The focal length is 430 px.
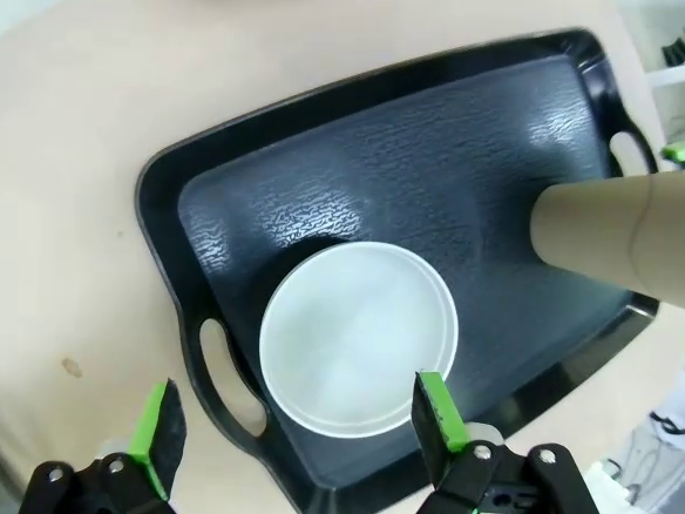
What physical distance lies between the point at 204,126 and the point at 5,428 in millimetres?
265

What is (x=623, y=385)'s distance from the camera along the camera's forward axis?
381mm

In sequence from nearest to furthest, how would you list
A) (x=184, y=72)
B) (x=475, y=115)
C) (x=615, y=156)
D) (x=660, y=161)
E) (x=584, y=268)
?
(x=184, y=72) < (x=584, y=268) < (x=475, y=115) < (x=615, y=156) < (x=660, y=161)

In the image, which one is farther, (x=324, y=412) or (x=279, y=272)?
(x=279, y=272)

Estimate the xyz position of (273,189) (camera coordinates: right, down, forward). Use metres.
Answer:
(-0.042, -0.042, 0.260)

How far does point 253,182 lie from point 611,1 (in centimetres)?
41.8

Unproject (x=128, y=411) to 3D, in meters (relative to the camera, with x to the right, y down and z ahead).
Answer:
(-0.145, 0.104, 0.251)

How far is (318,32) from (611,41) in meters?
0.306

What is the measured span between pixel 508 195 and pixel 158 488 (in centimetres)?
29.4

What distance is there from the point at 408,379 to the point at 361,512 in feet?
0.390

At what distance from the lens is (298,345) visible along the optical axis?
0.783ft

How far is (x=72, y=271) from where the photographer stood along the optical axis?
0.233 meters

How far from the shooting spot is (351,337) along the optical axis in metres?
0.259

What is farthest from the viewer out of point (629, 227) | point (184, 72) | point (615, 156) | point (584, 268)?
point (615, 156)

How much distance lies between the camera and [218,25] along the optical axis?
0.793 feet

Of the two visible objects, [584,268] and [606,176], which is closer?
[584,268]

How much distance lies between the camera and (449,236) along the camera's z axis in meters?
0.294

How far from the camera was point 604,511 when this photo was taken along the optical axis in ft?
1.412

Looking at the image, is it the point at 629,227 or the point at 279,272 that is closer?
the point at 629,227

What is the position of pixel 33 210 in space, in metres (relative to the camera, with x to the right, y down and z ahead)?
(-0.197, -0.031, 0.222)

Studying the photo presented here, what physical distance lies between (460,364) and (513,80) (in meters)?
0.225

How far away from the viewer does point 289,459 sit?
27.1 cm

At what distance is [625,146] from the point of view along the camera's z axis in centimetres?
32.7
